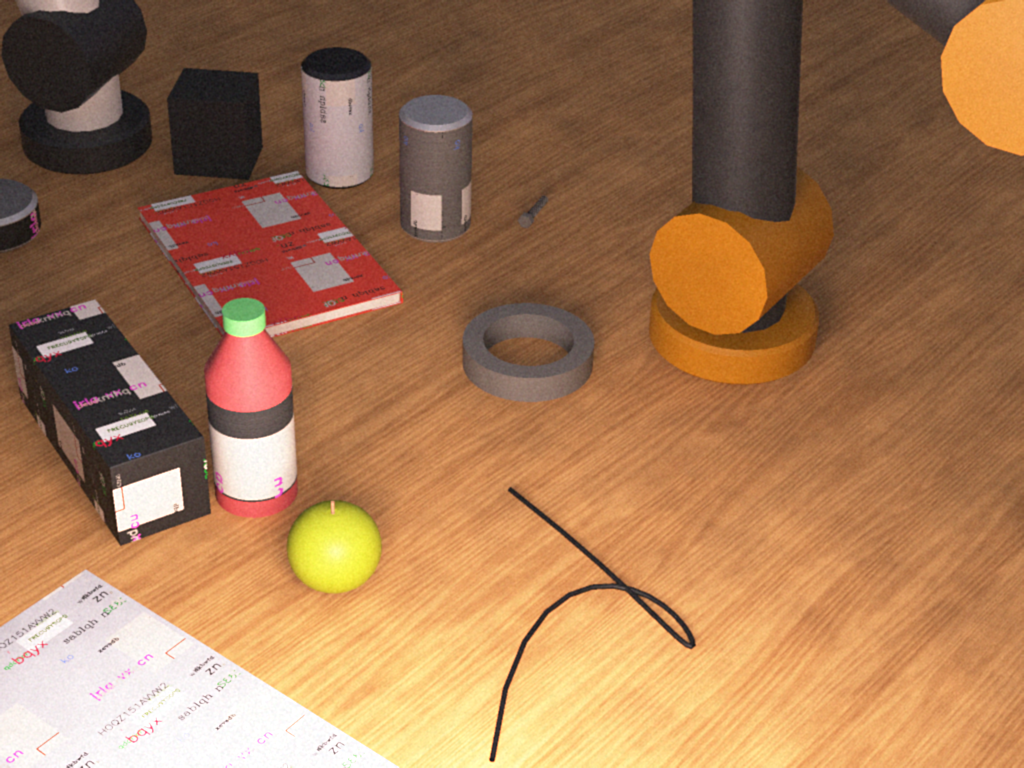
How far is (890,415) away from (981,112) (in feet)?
1.084

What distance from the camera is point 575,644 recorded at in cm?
125.2

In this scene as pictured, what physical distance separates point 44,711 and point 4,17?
1089 mm

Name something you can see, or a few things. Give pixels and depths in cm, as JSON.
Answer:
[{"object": "bolt", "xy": [532, 213], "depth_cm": 170.3}, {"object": "bottle", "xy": [250, 415], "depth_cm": 129.6}]

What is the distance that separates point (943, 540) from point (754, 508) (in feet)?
0.465

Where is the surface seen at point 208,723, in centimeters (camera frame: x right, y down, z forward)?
(-19.9, 22.2, 118.3)

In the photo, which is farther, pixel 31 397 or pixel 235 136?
pixel 235 136

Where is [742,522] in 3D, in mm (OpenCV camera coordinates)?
(174, 104, 1363)

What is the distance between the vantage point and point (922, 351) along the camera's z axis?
5.093 ft

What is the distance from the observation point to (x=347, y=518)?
1261 millimetres

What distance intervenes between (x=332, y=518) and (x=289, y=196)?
0.534 metres

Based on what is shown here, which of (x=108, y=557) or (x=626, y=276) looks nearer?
(x=108, y=557)

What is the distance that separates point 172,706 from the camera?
47.04 inches

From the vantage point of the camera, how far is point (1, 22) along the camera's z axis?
202.7 centimetres

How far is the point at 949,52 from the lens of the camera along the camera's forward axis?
121.4 centimetres

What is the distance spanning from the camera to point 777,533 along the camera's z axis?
135.4 cm

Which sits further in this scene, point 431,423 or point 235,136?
point 235,136

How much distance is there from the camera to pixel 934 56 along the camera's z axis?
2022 millimetres
